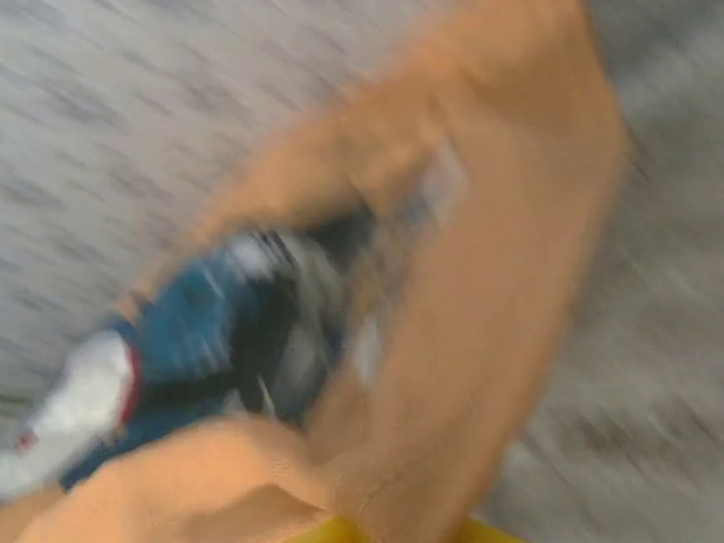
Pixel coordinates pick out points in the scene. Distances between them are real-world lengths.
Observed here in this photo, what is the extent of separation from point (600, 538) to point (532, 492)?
0.182ft

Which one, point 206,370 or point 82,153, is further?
point 82,153

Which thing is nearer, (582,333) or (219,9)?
(219,9)

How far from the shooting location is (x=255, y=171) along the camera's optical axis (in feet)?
1.639

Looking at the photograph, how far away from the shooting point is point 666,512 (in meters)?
0.357

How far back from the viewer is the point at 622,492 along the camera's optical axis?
1.245 ft

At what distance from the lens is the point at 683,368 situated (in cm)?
37.3

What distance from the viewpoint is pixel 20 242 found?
1.890 ft

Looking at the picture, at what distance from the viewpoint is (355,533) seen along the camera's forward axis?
0.267 feet

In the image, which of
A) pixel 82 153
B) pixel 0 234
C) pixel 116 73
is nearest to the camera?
pixel 116 73

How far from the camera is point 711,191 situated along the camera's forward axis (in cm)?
39.1

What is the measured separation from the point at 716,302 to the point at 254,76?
32.3 cm

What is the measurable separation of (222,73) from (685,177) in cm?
30.7

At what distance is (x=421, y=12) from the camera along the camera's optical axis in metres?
0.404

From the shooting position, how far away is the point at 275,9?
15.53 inches

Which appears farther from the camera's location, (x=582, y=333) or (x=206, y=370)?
(x=582, y=333)

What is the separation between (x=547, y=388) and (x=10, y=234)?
46.0 centimetres

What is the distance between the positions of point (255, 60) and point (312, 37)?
4.1 centimetres

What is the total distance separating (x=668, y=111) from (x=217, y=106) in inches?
12.12

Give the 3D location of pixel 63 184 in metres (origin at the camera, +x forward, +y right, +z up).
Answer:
(0.514, -0.232, 0.068)

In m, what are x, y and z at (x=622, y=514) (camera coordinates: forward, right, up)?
(0.376, 0.156, -0.146)

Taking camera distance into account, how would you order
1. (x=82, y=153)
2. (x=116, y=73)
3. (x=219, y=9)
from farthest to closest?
(x=82, y=153), (x=116, y=73), (x=219, y=9)

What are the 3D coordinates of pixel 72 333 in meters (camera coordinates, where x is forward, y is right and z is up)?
(0.728, -0.322, -0.070)
